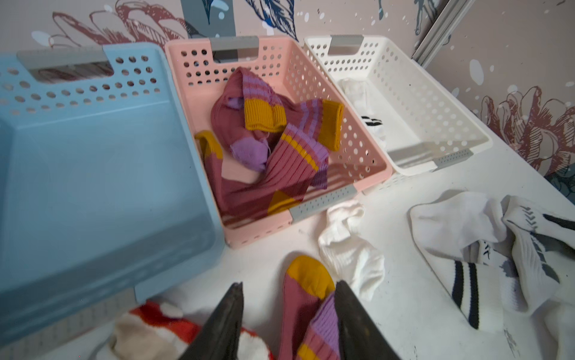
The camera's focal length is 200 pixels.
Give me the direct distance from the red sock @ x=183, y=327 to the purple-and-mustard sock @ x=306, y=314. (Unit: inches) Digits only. 5
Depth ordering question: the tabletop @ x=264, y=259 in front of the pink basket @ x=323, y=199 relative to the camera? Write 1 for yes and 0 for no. 0
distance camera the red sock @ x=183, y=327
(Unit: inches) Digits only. 7
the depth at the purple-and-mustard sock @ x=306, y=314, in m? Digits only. 0.21
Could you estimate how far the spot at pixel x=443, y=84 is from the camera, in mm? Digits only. 615
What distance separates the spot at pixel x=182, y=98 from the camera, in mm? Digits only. 249
